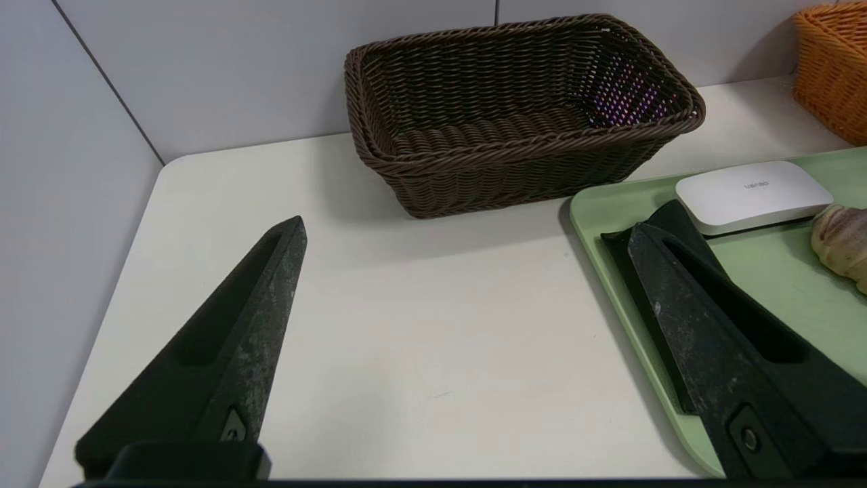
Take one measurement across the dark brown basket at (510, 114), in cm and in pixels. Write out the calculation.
Actual size ≈ 29.5 cm
Edges: (352, 136), (693, 87)
Size in the image = √((693 - 352)² + (136 - 87)²) = 345 px
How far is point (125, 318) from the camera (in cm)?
37.4
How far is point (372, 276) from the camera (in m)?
0.389
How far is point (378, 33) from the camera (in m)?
0.448
